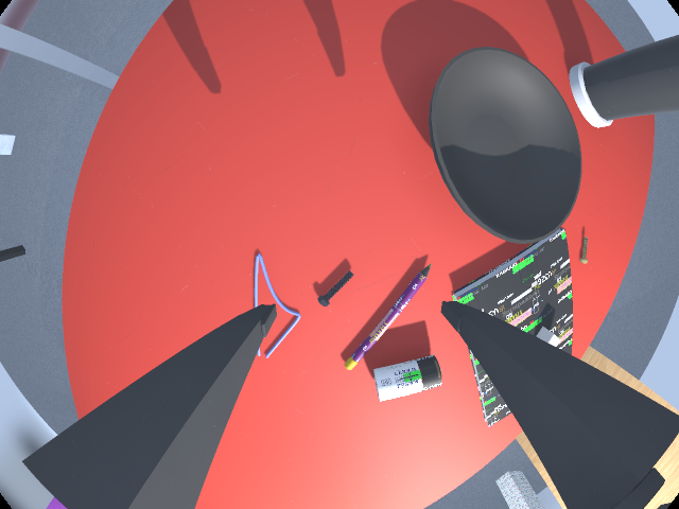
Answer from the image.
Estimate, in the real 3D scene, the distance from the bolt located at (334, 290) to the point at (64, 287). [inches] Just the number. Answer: 15.2
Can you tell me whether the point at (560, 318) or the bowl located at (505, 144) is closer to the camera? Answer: bowl located at (505, 144)
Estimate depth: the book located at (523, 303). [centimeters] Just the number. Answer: 21.6
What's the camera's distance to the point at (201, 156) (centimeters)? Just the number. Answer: 19.2
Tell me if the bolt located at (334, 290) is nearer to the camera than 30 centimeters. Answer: yes
